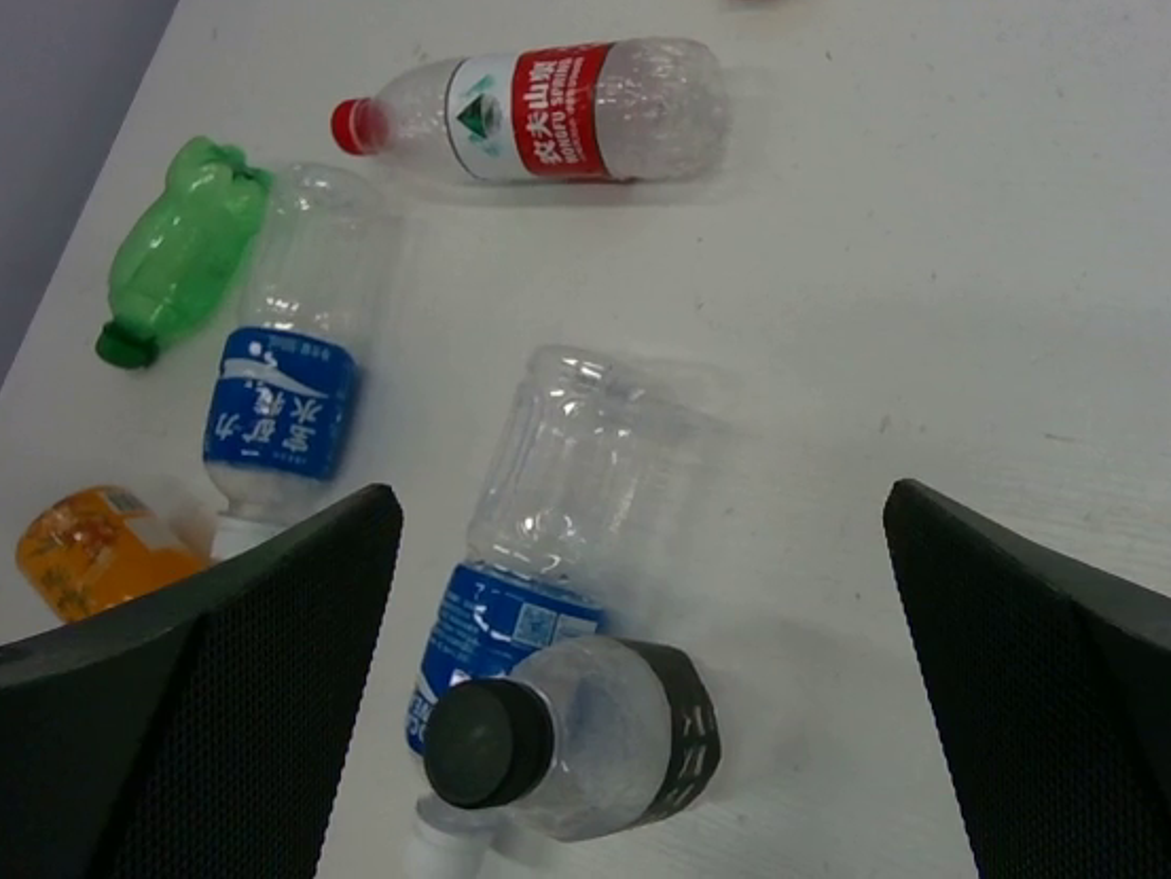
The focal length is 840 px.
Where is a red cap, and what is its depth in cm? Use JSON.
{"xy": [358, 121], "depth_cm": 46.3}
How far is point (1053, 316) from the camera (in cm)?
31.7
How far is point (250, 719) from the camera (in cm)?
9.4
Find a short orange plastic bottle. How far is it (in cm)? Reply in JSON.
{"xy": [94, 551], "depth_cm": 41.1}
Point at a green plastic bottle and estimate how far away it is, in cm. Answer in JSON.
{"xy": [178, 259], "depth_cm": 50.1}
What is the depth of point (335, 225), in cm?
47.5
